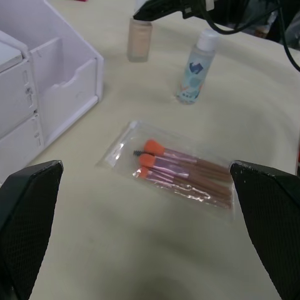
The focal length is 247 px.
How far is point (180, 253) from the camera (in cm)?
21.5
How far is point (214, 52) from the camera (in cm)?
31.9
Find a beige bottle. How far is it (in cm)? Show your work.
Pixel: (140, 38)
Edges: (136, 61), (141, 21)
Apparent span = sqrt((141 - 136)^2 + (61 - 21)^2) = 40 px
Actual span ≈ 7.0 cm
Distance = focal length * actual span / apparent span = 247 * 7.0 / 40 = 43.2 cm
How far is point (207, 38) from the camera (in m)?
0.308
